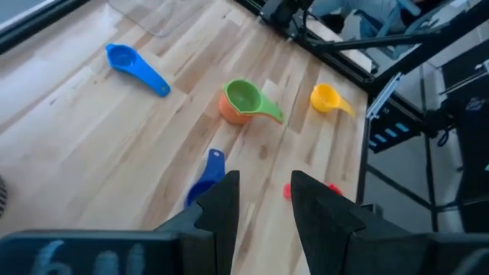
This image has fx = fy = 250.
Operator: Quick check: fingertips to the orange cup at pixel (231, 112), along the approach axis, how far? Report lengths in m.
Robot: 0.388 meters
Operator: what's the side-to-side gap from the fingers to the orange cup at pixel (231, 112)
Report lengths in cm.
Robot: 4.0 centimeters left
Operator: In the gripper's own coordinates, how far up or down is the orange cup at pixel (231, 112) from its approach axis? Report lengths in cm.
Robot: 6.3 centimeters down
